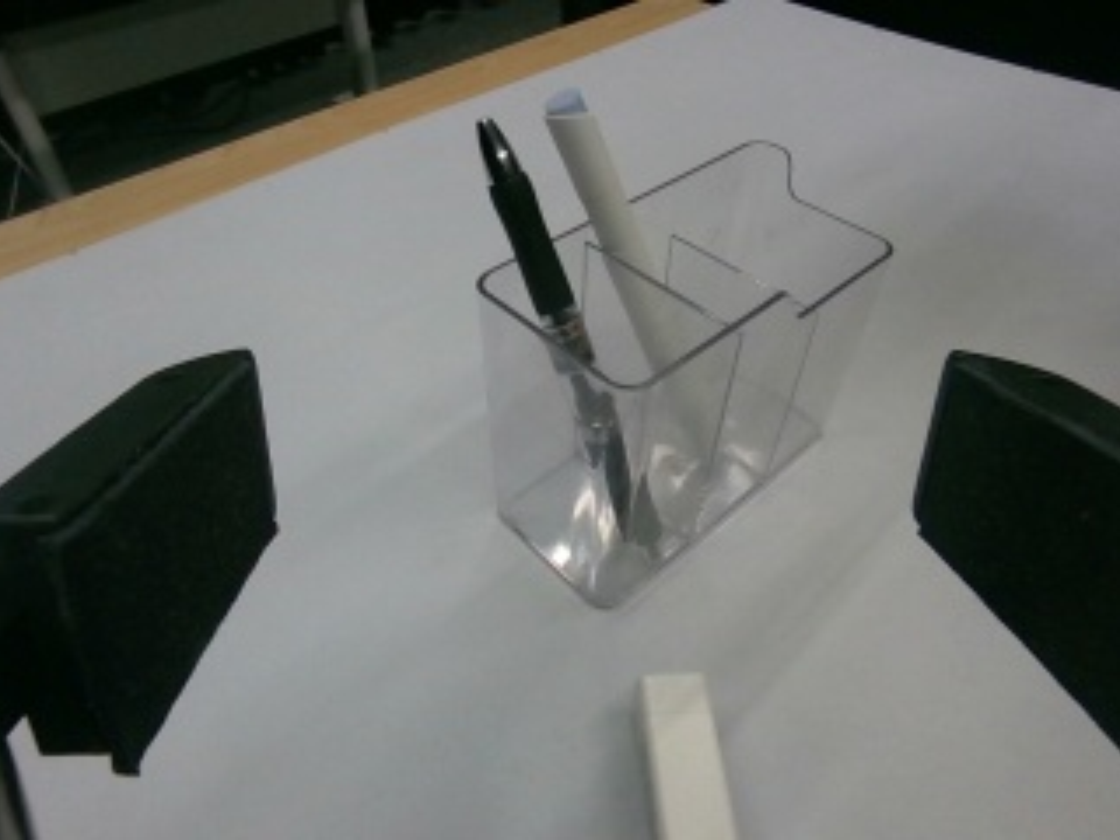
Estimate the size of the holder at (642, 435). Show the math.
Actual span ~ 14.4 cm
Opposite edges: (499, 489), (817, 210)
Apparent span = sqrt((817 - 499)**2 + (489 - 210)**2) = 423 px
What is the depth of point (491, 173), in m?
0.198
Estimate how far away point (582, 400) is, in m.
0.189
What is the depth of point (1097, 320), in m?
0.350
